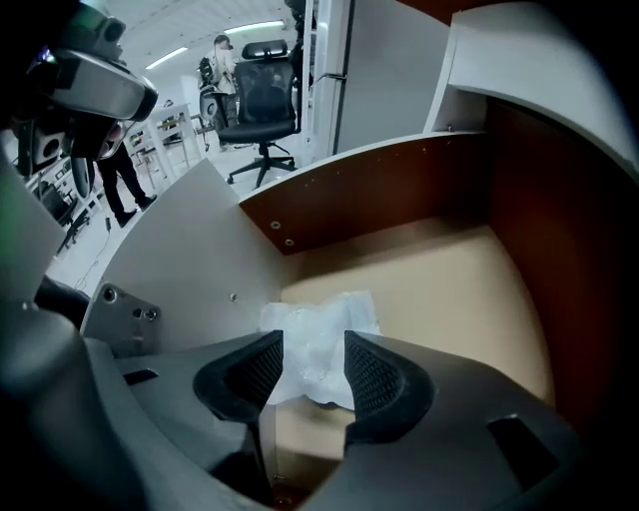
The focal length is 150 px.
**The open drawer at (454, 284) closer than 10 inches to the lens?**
yes

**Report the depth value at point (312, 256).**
Roughly 7.9 inches from the viewpoint.

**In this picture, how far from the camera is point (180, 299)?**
I'd say 3.0 inches.

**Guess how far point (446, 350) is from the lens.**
Its depth is about 3.6 inches.

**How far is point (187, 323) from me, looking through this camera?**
Its depth is about 3.0 inches.

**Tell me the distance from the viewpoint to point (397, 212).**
About 6.3 inches from the camera.

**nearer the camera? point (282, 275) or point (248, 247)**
Point (248, 247), I think.

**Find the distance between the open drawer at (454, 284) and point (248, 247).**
Just about 8.4 inches.

